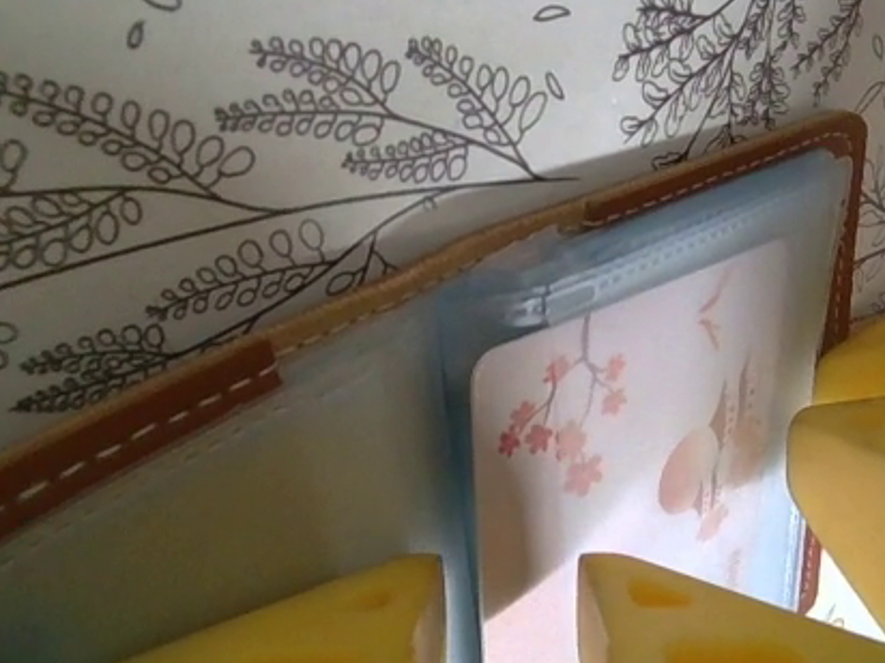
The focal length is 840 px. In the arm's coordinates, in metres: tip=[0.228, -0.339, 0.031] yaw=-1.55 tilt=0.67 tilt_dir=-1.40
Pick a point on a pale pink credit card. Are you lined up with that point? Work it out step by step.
Pale pink credit card: pixel (626, 423)
Where the gripper would land if lowered vertically: (490, 571)
Gap right in the picture ≈ 0.021 m
Gap up in the picture ≈ 0.013 m
Picture right, in the arm's axes = (cos(yaw), sin(yaw)) = (cos(-1.55), sin(-1.55)) = (0.021, -1.000)
Picture up, in the arm's axes = (-sin(yaw), cos(yaw)) = (1.000, 0.021)
Move = gap right × picture right + gap up × picture up = 0.021 × (0.021, -1.000) + 0.013 × (1.000, 0.021) = (0.013, -0.021) m
New position = tip + move = (0.228, -0.339) + (0.013, -0.021) = (0.241, -0.360) m
Length of the move = √(0.013² + (-0.021)²) = 0.025 m
Lined up (within 0.02 m)? 0.025 ≥ 0.02, so no
